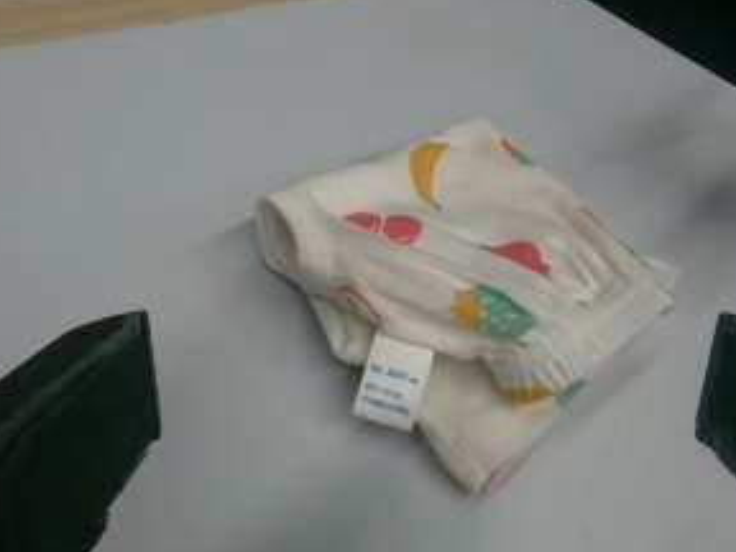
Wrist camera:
What would you say the width of the label at pixel (392, 382) is, in centimeters? Round it. Tell me briefly.
=> About 2 centimetres.
How far away from the viewer does the label at pixel (392, 382) sit, in centimeters? Round it. Tell me briefly.
=> The camera is 18 centimetres from the label at pixel (392, 382).
